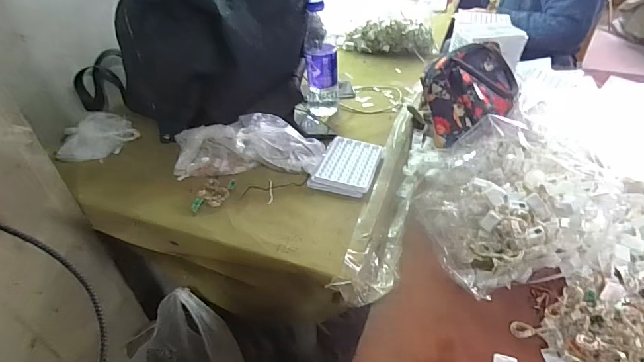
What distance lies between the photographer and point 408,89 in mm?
915

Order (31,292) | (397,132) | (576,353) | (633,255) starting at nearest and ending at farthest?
(576,353) → (633,255) → (31,292) → (397,132)

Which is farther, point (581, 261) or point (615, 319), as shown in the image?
point (581, 261)

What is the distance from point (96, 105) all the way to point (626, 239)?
3.387 ft

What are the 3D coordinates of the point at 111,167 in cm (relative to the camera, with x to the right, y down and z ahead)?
(-39.8, -2.6, 72.9)

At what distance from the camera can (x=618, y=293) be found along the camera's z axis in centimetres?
46.7

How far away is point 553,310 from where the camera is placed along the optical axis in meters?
0.477

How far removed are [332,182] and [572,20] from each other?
3.326 feet

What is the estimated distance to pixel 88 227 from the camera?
2.189 ft

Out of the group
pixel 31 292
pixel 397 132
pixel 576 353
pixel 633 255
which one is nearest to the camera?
pixel 576 353

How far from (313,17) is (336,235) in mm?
436

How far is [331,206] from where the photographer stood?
60.4 centimetres

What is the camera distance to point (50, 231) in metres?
0.591

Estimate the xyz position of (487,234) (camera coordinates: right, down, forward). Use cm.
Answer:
(23.4, 7.6, 54.4)

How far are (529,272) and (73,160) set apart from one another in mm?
809

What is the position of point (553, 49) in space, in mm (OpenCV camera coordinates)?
(718, -407, 1195)

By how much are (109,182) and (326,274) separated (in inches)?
17.44

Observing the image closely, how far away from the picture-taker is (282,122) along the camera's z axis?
0.681 m

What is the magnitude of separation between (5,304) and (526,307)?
0.713m

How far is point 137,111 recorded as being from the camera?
0.868 m

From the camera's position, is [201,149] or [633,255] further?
[201,149]

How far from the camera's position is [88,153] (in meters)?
0.755
